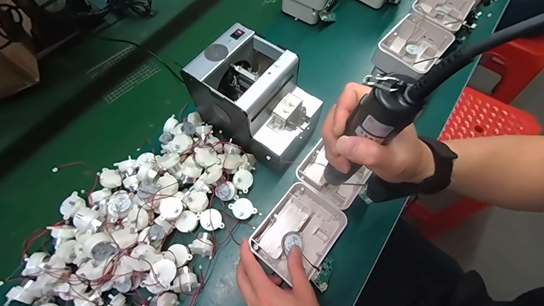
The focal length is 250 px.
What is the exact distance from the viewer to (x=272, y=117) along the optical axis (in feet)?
1.309

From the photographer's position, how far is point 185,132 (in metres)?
0.439

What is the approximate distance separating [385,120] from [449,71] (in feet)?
0.166

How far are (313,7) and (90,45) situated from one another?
1.828ft

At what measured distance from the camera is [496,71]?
4.288 ft

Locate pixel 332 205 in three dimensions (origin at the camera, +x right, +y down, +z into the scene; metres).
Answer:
(0.092, 0.079, 0.386)

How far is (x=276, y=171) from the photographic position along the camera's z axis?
1.473 feet

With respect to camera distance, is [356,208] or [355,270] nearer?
[355,270]

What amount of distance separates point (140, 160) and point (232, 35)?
0.833ft

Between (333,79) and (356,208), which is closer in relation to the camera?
(356,208)

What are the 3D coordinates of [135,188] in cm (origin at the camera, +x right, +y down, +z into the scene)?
(-22.4, 5.8, 41.6)

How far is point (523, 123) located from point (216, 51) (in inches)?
35.76

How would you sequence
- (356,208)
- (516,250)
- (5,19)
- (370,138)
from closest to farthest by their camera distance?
(370,138), (356,208), (5,19), (516,250)

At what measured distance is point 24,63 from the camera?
1.719ft

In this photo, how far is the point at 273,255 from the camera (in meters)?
0.385

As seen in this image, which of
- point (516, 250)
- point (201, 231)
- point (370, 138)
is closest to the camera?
point (370, 138)

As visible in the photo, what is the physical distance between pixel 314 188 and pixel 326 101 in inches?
10.48

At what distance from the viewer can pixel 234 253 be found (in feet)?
1.305

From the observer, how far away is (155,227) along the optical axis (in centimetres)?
37.3

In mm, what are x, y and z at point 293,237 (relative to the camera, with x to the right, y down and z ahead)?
(32, 122, 368)

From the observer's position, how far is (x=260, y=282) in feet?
1.029

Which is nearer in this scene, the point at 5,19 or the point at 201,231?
the point at 201,231

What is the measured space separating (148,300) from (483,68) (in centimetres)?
172.2
